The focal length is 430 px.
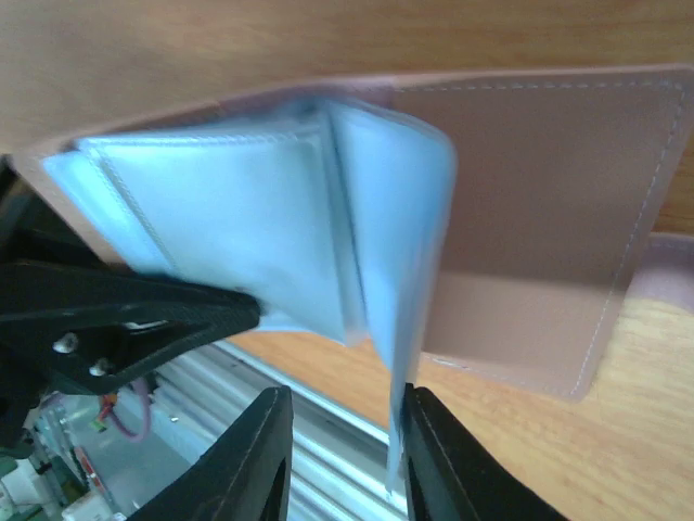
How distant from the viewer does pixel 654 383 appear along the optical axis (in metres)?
0.122

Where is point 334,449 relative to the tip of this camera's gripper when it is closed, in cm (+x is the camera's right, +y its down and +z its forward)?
(-0.6, 7.5, 14.5)

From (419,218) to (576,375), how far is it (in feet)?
0.254

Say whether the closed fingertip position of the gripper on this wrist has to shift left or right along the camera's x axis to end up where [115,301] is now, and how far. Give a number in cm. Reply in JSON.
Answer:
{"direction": "left", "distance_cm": 7.3}

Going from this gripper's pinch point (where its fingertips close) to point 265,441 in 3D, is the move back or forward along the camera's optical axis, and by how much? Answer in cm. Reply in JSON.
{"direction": "back", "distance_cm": 2.8}

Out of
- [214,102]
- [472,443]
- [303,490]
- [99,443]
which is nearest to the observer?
[472,443]

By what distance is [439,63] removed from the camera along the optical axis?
0.125m

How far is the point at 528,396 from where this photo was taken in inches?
5.88

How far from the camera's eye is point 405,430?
8.8 cm

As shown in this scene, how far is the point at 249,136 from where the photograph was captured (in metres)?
0.098

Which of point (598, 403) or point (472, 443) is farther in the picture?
point (598, 403)

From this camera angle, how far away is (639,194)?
0.105 meters

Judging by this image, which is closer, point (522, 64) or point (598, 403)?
point (522, 64)

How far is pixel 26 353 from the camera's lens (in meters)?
0.134

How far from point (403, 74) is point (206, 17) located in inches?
3.91

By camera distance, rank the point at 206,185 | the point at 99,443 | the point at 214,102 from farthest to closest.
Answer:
1. the point at 99,443
2. the point at 214,102
3. the point at 206,185

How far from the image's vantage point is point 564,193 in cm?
11.5

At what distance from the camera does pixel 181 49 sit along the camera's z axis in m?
0.195

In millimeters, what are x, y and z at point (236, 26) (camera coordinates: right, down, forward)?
(-43, -93, 170)

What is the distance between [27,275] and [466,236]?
5.45 inches

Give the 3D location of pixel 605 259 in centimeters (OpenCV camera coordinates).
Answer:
(7.2, 0.1, 11.6)

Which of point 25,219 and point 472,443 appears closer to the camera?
point 472,443

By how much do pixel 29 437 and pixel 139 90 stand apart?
17.4 cm

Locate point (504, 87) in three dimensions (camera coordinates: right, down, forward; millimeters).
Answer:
(44, -46, 115)

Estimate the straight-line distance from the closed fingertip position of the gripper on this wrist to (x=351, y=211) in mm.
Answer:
51

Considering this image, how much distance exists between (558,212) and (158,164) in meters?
0.107

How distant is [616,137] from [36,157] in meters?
0.151
